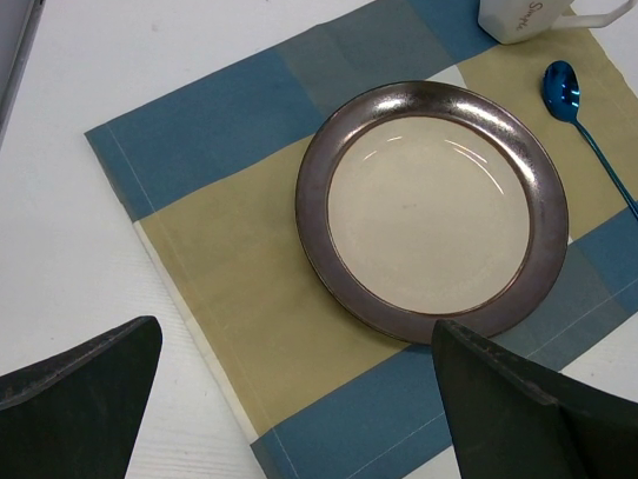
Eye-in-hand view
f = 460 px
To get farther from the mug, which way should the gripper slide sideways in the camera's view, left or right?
Left.

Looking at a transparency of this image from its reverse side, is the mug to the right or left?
Left.

